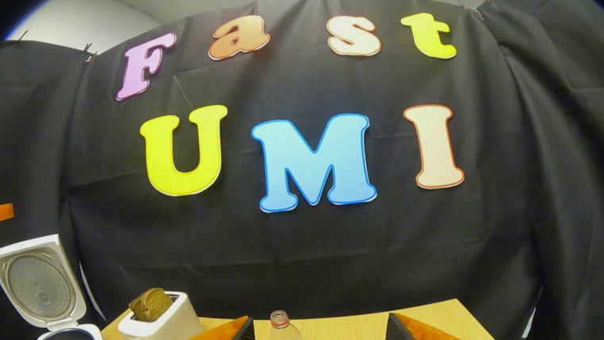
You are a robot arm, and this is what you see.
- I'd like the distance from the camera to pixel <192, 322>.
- Approximately 50.0 centimeters.
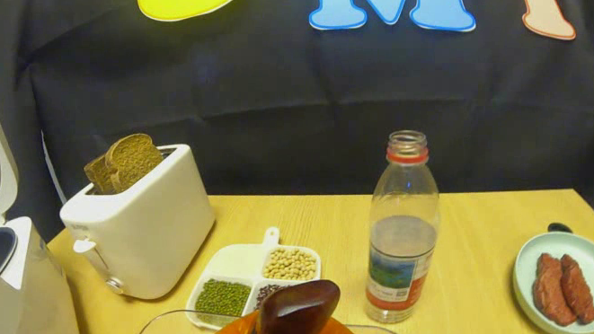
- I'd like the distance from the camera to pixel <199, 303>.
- Approximately 30.7 centimeters.
